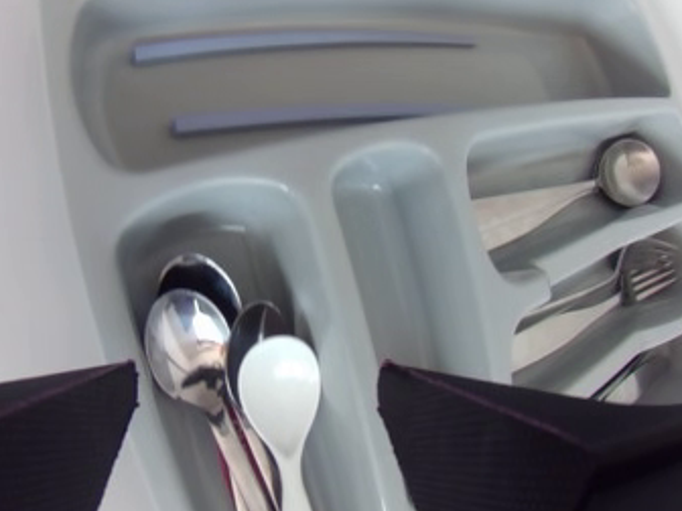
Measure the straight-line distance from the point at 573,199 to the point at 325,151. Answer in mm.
I'd say 171 mm.
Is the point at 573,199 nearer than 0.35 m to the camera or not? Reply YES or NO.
YES.
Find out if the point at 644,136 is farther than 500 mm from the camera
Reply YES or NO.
NO.
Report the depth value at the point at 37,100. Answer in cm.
It's 14 cm away.
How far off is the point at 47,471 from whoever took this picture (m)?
Close to 0.06 m.
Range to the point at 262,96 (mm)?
Roughly 176 mm from the viewpoint.
